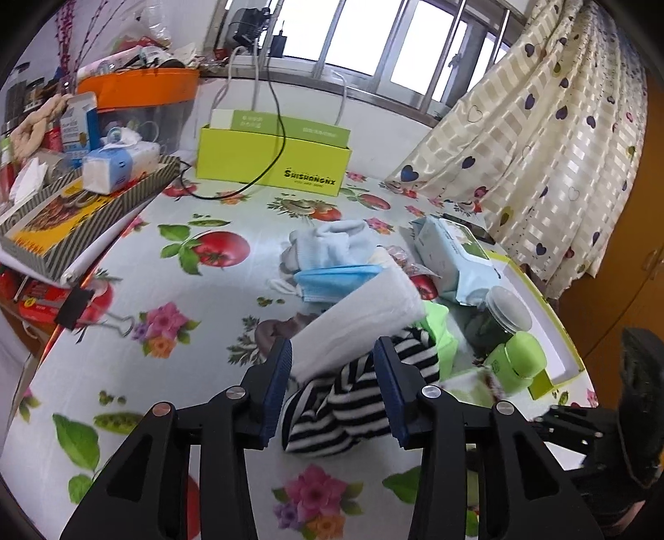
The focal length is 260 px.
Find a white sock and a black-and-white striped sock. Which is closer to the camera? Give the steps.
White sock: at (357, 320), depth ~ 15.3 cm
Black-and-white striped sock: at (345, 411), depth ~ 13.1 cm
Depths: 13.1 < 15.3
Answer: black-and-white striped sock
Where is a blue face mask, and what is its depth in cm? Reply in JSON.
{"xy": [332, 281], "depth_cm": 22.2}
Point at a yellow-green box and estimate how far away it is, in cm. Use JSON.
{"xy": [238, 155], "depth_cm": 38.3}
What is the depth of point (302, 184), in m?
0.444
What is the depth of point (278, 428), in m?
0.149
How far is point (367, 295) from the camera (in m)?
0.158
